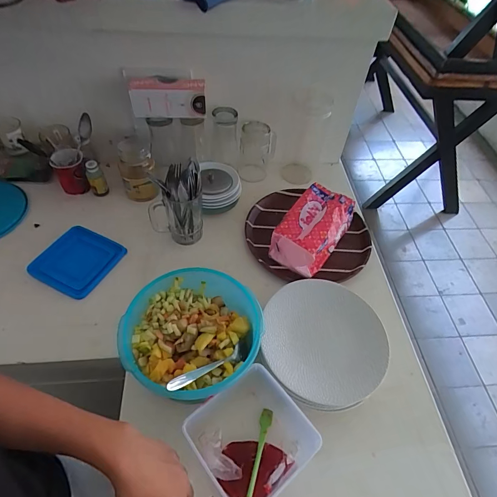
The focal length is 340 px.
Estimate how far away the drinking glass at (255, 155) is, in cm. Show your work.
Endpoints: (259, 121), (253, 182)
Physical size: about 15.6 cm
Apparent size = sqrt((259 - 253)^2 + (182 - 121)^2) = 61 px
Depth = focal length * physical size / apparent size = 340 * 15.6 / 61 = 87.0 cm
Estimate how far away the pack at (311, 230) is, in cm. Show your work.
Endpoints: (335, 192), (285, 267)
Physical size: about 19.1 cm
Apparent size = sqrt((335 - 285)^2 + (267 - 192)^2) = 90 px
Depth = focal length * physical size / apparent size = 340 * 19.1 / 90 = 72.2 cm
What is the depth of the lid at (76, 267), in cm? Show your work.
Endpoints: (26, 269), (126, 249)
Physical size: about 20.2 cm
Apparent size = sqrt((126 - 26)^2 + (269 - 249)^2) = 102 px
Depth = focal length * physical size / apparent size = 340 * 20.2 / 102 = 67.3 cm
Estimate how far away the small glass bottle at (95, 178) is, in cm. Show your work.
Endpoints: (90, 159), (102, 196)
Physical size: about 8.9 cm
Apparent size = sqrt((102 - 90)^2 + (196 - 159)^2) = 39 px
Depth = focal length * physical size / apparent size = 340 * 8.9 / 39 = 77.6 cm
